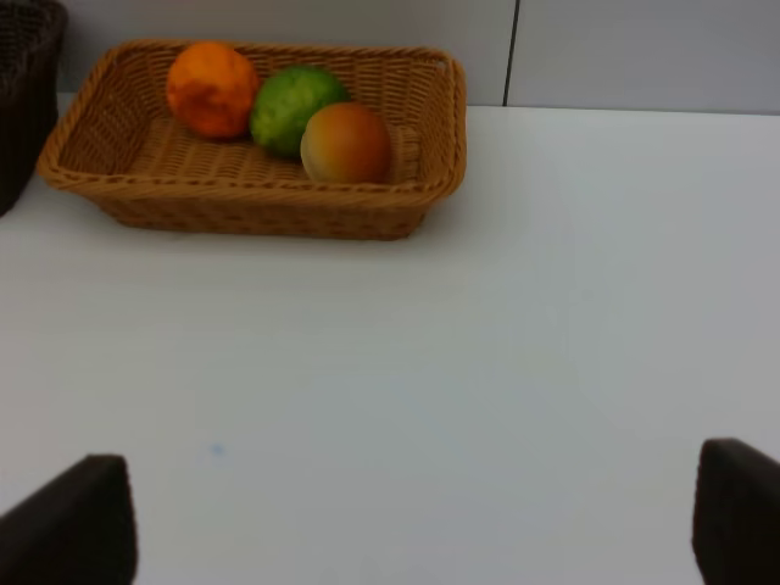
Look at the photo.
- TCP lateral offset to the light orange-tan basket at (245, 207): left by 10.4 cm
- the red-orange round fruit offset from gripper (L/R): left by 3.2 cm
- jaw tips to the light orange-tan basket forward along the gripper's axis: 40.5 cm
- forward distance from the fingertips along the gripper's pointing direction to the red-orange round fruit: 43.2 cm
